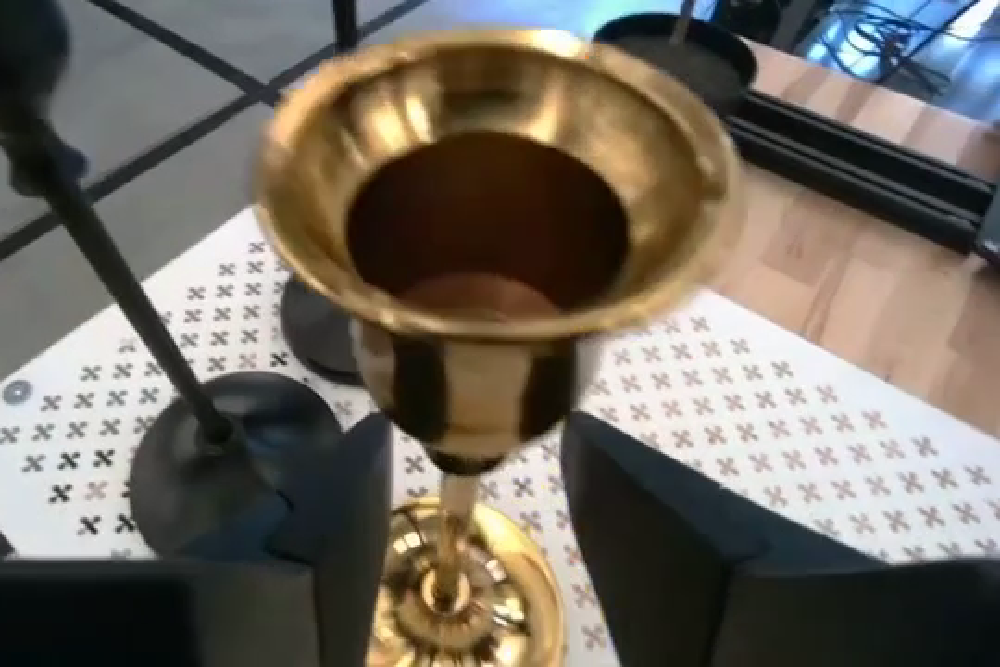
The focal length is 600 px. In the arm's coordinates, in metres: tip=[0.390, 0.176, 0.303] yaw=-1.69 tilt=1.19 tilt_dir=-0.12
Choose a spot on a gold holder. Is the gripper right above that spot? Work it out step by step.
Gold holder: pixel (499, 173)
Going straight down, the gripper lands at: (458, 638)
Offset right in the image ≈ 0.001 m
Offset up in the image ≈ 0.024 m
Image right, in the arm's axes = (cos(yaw), sin(yaw)) = (cos(-1.69), sin(-1.69)) = (-0.119, -0.993)
Image up, in the arm's axes = (-sin(yaw), cos(yaw)) = (0.993, -0.119)
Move = offset right * image right + offset up * image up = 0.001 * (-0.119, -0.993) + 0.024 * (0.993, -0.119) = (0.024, -0.004) m
New position = tip + move = (0.390, 0.176) + (0.024, -0.004) = (0.414, 0.172) m
Length of the move = sqrt(0.024^2 + (-0.004)^2) = 0.024 m
Lined up (within 0.02 m)? 0.024 >= 0.02, so no
